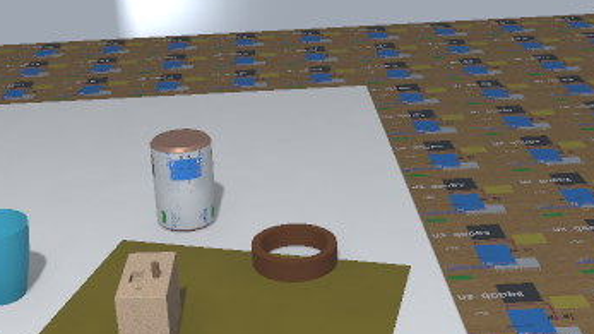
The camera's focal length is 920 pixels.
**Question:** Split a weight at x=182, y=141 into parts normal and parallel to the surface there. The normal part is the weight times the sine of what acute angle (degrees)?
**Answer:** around 88 deg

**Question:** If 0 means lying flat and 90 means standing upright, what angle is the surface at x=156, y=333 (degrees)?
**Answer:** around 90 deg

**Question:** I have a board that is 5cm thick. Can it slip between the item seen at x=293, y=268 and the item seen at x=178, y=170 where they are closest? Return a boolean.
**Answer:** true

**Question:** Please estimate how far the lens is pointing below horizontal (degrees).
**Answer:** around 22 deg

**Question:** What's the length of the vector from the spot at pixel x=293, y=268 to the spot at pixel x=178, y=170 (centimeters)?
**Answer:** around 20cm

